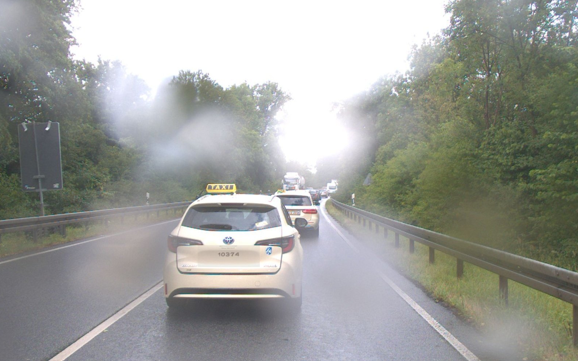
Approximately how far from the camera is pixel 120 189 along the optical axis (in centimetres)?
2981

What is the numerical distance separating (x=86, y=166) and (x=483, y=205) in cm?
2077

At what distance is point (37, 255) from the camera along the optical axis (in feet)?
44.1

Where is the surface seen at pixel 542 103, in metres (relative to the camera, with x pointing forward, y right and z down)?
(14.41, 6.22, -1.80)

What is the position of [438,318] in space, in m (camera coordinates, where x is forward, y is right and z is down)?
(7.07, 1.80, 1.59)

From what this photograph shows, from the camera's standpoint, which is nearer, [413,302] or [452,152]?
[413,302]

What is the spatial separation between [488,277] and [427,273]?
3.24ft

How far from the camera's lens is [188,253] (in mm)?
6728

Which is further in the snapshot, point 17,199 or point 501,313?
point 17,199

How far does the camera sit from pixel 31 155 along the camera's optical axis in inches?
722

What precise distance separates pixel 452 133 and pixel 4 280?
17.9 m

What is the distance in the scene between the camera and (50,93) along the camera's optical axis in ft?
66.8

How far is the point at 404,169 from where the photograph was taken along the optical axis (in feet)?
96.4

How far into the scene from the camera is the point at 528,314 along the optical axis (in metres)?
6.84

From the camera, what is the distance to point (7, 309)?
758 centimetres

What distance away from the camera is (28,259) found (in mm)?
12586

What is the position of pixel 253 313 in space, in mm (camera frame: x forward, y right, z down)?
(6644, -406, 1434)

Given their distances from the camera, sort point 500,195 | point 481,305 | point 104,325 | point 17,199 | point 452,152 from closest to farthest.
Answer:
point 104,325
point 481,305
point 500,195
point 17,199
point 452,152

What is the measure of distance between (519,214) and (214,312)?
38.6 feet

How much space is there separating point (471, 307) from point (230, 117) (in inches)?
2371

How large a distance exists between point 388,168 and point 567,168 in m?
23.9

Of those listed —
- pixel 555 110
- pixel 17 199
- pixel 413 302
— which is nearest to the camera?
pixel 413 302

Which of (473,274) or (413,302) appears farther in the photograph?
(473,274)
